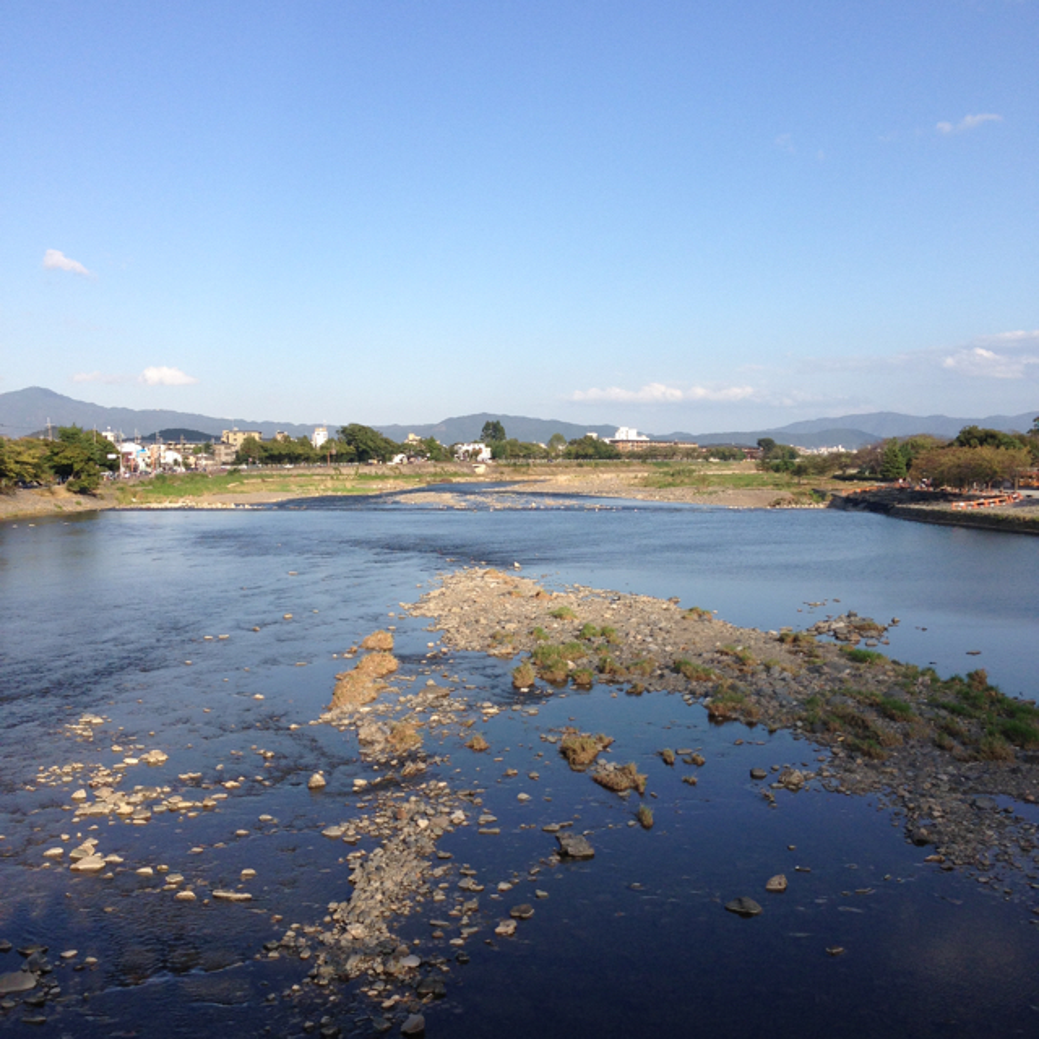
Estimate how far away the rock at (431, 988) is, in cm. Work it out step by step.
Edges: (415, 987), (446, 987)
Physical size ≈ 26.9 cm
Size in the image = 446 - 415 = 31 px
Focal length ≈ 780 px
Distance from the camera = focal length × physical size / size in the image = 780 × 26.9 / 31 = 676.8 cm
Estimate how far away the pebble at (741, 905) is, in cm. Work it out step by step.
Edges: (728, 901), (759, 914)
Physical size ≈ 35.5 cm
Size in the image = √((759 - 728)² + (914 - 901)²) = 34 px
Distance from the camera = focal length × physical size / size in the image = 780 × 35.5 / 34 = 814.4 cm
